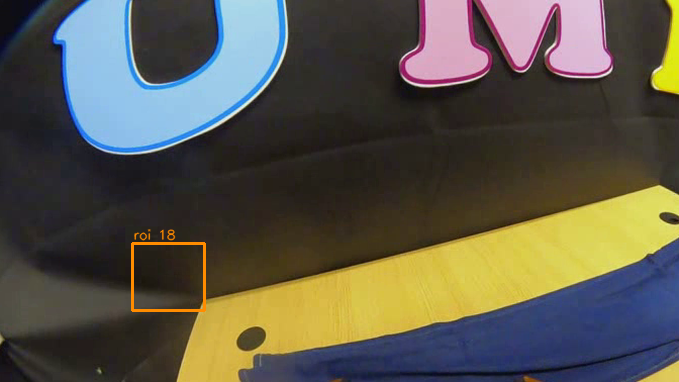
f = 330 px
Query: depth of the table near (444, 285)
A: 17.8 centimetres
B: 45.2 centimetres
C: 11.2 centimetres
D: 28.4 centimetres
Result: B
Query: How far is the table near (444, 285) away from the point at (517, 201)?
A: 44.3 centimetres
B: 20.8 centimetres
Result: B
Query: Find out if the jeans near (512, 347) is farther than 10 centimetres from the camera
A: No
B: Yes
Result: B
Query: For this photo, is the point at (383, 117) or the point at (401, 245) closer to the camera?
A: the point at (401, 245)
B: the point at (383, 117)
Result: B
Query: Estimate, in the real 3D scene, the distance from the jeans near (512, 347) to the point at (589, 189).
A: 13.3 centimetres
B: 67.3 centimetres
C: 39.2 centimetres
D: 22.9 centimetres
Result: C
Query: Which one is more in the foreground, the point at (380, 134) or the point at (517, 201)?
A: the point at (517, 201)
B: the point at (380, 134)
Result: B
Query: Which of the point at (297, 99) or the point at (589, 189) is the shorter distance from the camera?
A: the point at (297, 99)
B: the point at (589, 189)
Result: A
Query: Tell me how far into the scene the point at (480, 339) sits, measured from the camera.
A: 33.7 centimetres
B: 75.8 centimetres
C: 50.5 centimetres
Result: A
